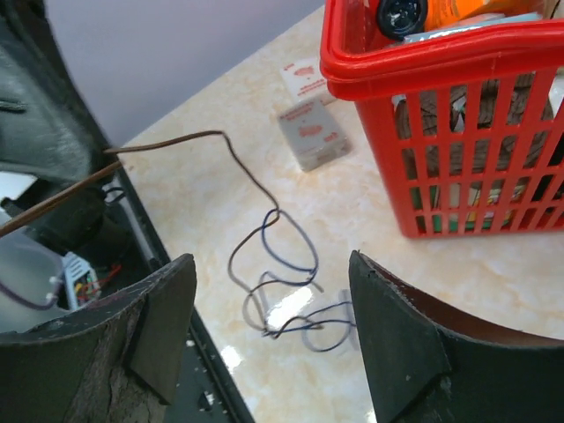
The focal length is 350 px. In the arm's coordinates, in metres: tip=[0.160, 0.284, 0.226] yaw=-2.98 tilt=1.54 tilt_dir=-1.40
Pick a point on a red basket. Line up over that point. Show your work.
Red basket: pixel (514, 197)
Spot straight below the gripper: (349, 377)
Error right in the image ≈ 0.159 m
Error up in the image ≈ 0.104 m
Image right, in the arm's axes = (cos(yaw), sin(yaw)) = (cos(-2.98), sin(-2.98)) = (-0.987, -0.161)
Image up, in the arm's axes = (-sin(yaw), cos(yaw)) = (0.161, -0.987)
Move = error right × image right + error up × image up = 0.159 × (-0.987, -0.161) + 0.104 × (0.161, -0.987) = (-0.140, -0.128) m
New position = tip + move = (0.160, 0.284) + (-0.140, -0.128) = (0.020, 0.156) m
Distance to move = √((-0.140)² + (-0.128)²) = 0.190 m
Lined up already (within 0.02 m)? 0.190 ≥ 0.02, so no
